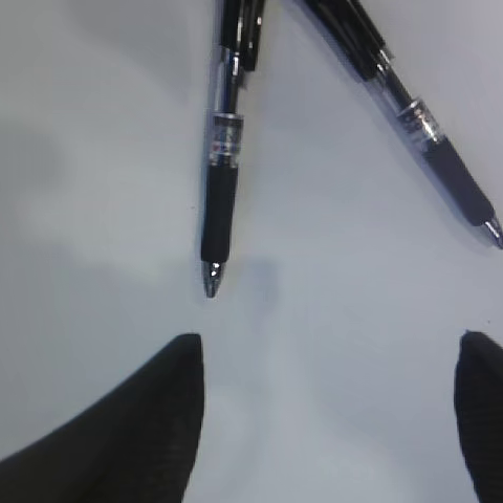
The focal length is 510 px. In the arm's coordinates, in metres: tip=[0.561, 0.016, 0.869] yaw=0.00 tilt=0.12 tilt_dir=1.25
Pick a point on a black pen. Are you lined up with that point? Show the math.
Black pen: at (235, 31)
Spot straight below the gripper: (319, 251)
Gap right in the picture ≈ -0.030 m
Gap up in the picture ≈ 0.084 m
Picture right, in the arm's axes = (cos(yaw), sin(yaw)) = (cos(0.00), sin(0.00)) = (1.000, 0.000)
Picture up, in the arm's axes = (-sin(yaw), cos(yaw)) = (0.000, 1.000)
Move = gap right × picture right + gap up × picture up = -0.030 × (1.000, 0.000) + 0.084 × (0.000, 1.000) = (-0.030, 0.084) m
Goal = tip + move = (0.561, 0.016) + (-0.030, 0.084) = (0.531, 0.100) m
Length of the move = √((-0.030)² + 0.084²) = 0.089 m
Lined up (within 0.02 m)? 0.089 ≥ 0.02, so no
